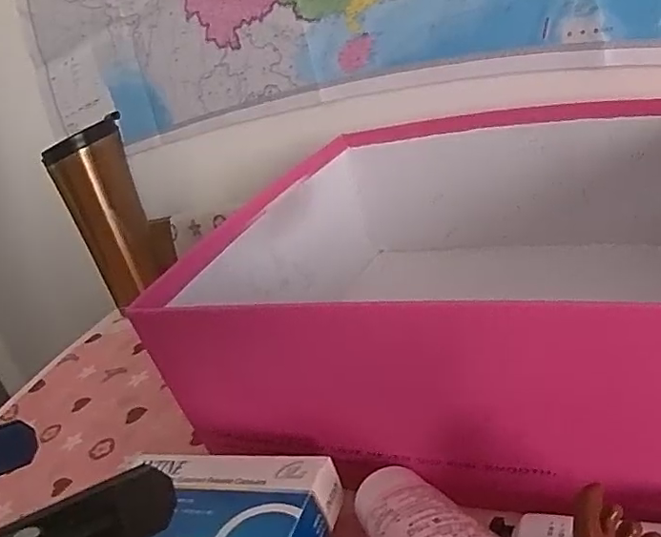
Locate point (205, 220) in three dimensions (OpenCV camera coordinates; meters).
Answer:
(-0.134, -0.053, 0.620)

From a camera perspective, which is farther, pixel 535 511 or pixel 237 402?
pixel 237 402

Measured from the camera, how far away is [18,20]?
72.3 cm

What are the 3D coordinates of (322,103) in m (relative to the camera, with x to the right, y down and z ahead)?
(-0.011, -0.147, 0.513)

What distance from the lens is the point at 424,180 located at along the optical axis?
436mm

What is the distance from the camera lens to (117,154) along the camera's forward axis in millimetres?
549

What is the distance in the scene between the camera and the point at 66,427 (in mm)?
420

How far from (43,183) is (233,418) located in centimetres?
76.6

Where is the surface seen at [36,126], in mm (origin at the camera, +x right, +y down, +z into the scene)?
(-460, -234, 812)

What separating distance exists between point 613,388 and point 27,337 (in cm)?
136.3

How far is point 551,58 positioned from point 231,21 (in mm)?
301

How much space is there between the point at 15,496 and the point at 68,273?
2.223ft

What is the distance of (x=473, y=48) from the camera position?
41.2 cm

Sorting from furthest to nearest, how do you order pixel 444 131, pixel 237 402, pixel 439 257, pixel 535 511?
pixel 439 257
pixel 444 131
pixel 237 402
pixel 535 511

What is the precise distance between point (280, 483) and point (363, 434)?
0.134ft

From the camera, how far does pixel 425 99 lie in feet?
1.494

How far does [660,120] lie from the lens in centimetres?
32.4

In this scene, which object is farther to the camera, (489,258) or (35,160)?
(35,160)

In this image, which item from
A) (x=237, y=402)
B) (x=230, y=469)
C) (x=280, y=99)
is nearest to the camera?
(x=230, y=469)

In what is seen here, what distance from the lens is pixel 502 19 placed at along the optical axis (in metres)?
0.389

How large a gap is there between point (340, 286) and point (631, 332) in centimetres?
29.9

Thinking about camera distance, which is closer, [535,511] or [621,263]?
[535,511]

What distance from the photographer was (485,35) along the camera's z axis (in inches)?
15.84
